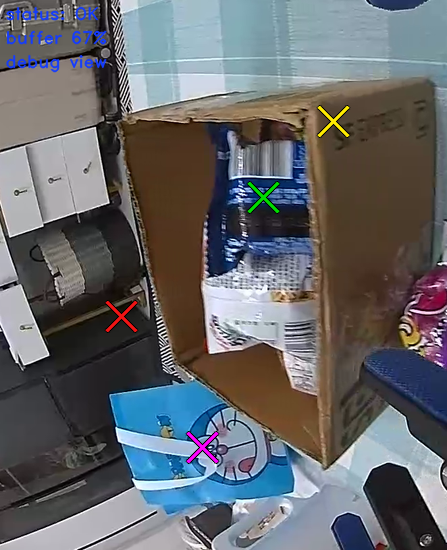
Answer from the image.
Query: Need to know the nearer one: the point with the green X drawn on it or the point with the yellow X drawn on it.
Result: The point with the yellow X drawn on it
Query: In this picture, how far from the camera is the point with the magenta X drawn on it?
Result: 67.6cm
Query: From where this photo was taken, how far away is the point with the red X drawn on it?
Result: 285.8cm
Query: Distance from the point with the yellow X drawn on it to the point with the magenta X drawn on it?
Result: 64.3cm
